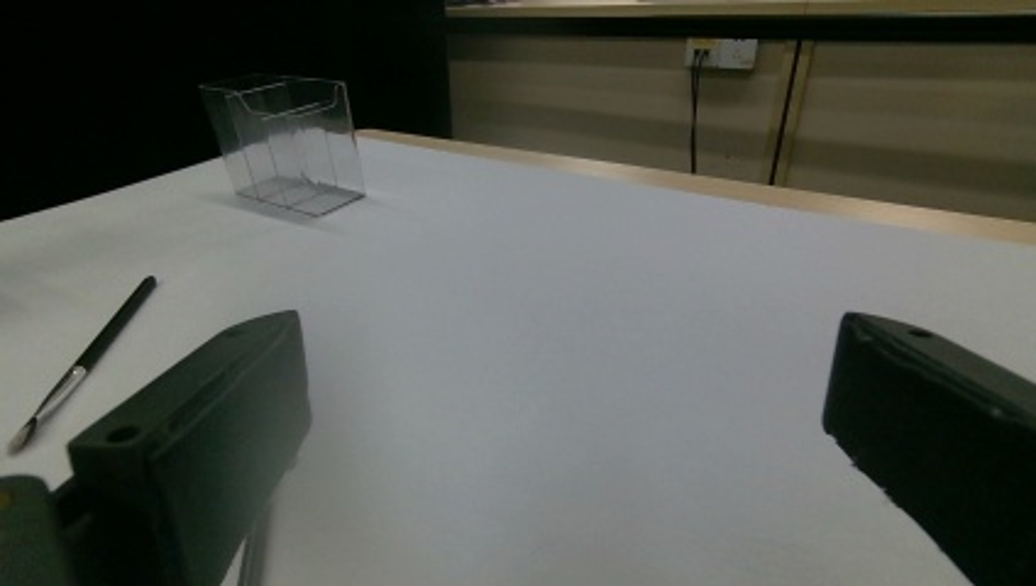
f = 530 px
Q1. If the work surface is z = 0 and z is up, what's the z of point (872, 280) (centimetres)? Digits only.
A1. 0.0

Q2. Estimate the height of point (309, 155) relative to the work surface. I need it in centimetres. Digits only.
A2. 5.3

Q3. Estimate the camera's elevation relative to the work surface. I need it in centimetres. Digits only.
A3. 17.2

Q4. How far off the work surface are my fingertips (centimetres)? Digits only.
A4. 10.8

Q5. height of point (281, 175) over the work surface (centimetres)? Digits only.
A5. 3.5

